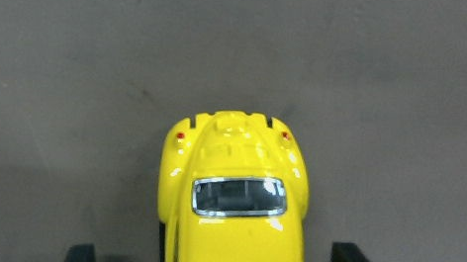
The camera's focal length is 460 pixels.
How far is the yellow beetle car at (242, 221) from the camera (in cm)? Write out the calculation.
Actual size ≈ 4.0 cm
Endpoints: (160, 221), (301, 221)
Size in the image = 301 - 160 = 141 px
Depth = focal length * actual size / size in the image = 460 * 4.0 / 141 = 13.0 cm
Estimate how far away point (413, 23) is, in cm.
15.6
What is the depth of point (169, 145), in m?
0.14
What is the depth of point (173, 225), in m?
0.13
